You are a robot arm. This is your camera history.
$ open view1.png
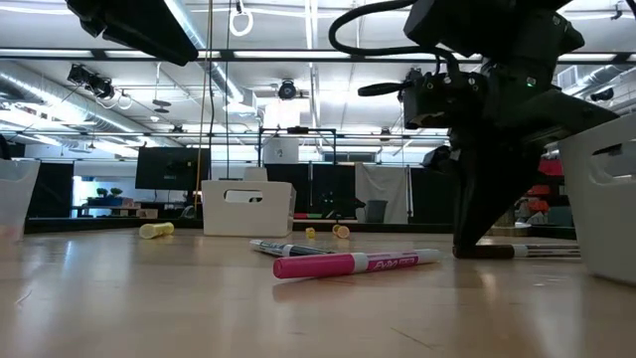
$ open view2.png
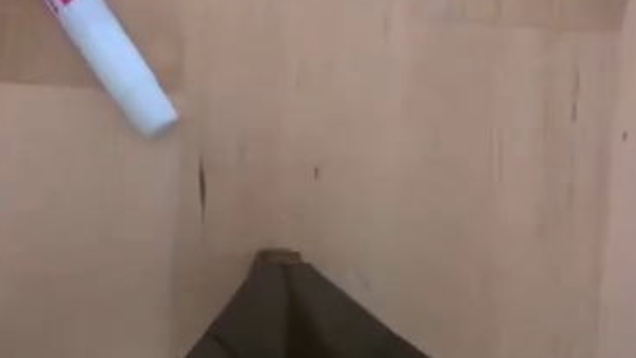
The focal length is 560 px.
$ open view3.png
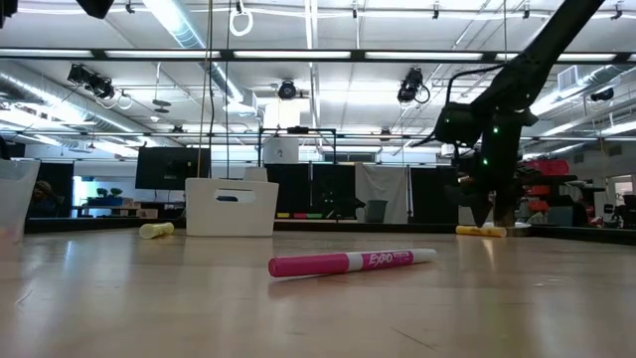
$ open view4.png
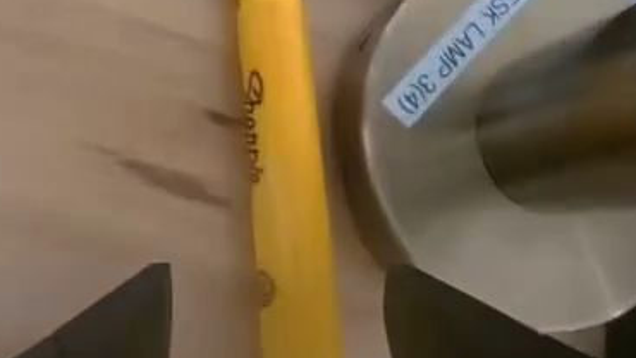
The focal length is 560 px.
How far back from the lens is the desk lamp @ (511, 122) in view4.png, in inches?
5.4 inches

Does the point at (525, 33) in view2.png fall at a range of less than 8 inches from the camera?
yes

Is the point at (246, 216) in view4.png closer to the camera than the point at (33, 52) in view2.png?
no

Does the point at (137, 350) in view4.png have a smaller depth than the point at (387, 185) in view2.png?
yes

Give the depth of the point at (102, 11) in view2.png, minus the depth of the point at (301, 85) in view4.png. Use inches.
-1.2 inches

